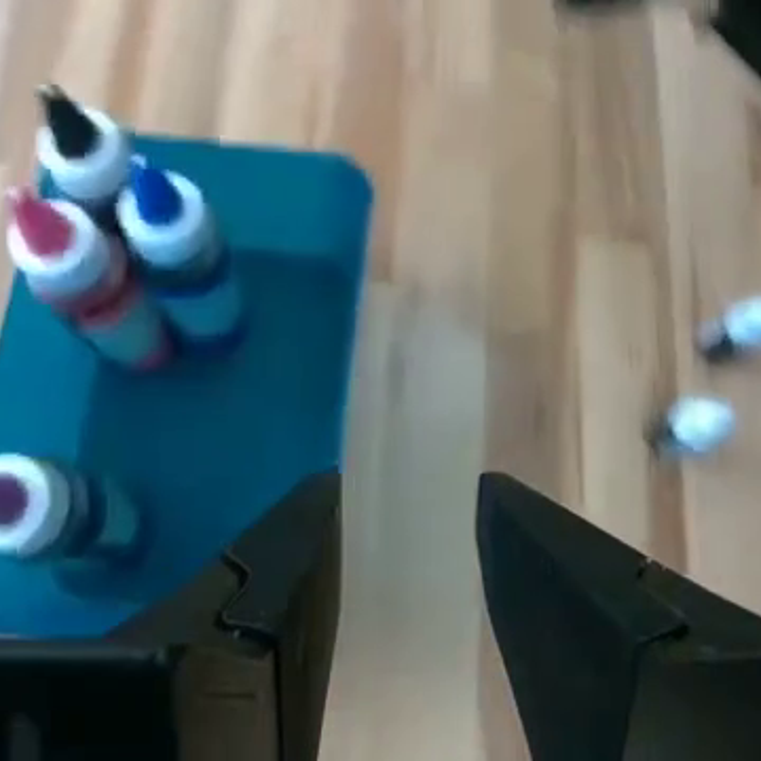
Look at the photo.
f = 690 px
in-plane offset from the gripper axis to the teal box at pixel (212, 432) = Left by 2.9 inches and down by 2.5 inches.
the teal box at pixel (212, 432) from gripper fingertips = 7.9 inches.
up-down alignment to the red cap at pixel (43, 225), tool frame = Up by 1.2 inches.
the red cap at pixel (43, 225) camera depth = 8.0 inches.
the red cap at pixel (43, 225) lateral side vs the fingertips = Left.
